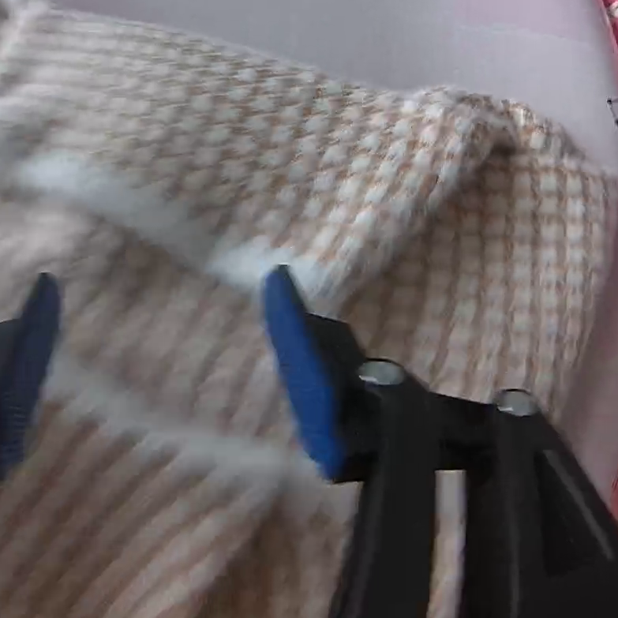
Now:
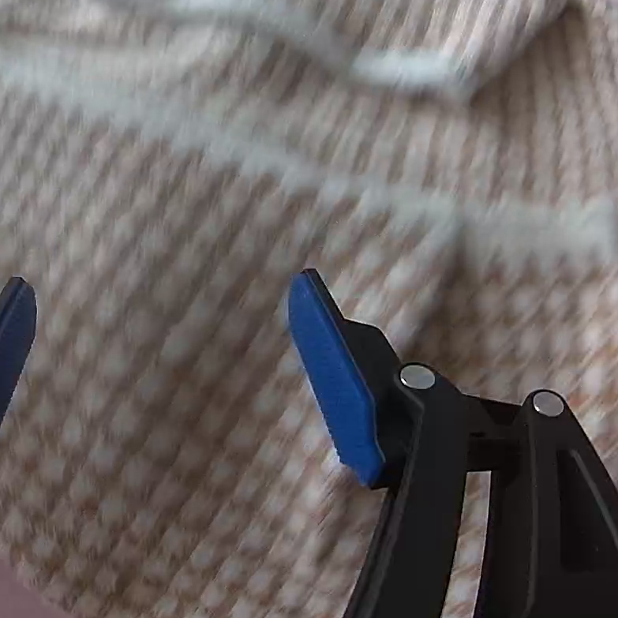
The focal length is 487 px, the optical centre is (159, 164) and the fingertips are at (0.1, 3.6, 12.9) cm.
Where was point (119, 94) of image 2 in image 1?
out of view
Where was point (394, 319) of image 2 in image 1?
[195, 567]
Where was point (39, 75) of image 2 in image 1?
out of view
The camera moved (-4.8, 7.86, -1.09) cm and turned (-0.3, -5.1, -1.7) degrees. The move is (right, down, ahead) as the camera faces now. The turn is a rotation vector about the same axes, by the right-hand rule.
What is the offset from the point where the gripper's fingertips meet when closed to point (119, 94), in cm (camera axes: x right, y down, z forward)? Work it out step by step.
Same point in image 1: out of view, so can't triangulate
Depth by eye ≈ 19.7 cm
Right of the camera = (x − centre x) × depth / focal length = (119 − 159) × 19.7 / 487 = -1.6 cm
Down from the camera = (y − centre y) × depth / focal length = (94 − 164) × 19.7 / 487 = -2.8 cm
Offset = (right, down, depth) − fingertips = (-1.6, -2.8, 19.7) − (0.1, 3.6, 12.9) = (-1.7, -6.4, 6.8) cm
Between the fingers? no
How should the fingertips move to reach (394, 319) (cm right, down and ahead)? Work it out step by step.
Same point in image 1: (195, 567)
Lens distortion: too large to triangulate
Depth by eye ≈ 12.6 cm
Right of the camera ≈ 6.9 cm
Down from the camera ≈ 4.6 cm
Offset = (right, down, depth) − fingertips = (6.9, 4.6, 12.6) − (0.1, 3.6, 12.9) = (6.8, 1.0, -0.3) cm
Between the fingers? no
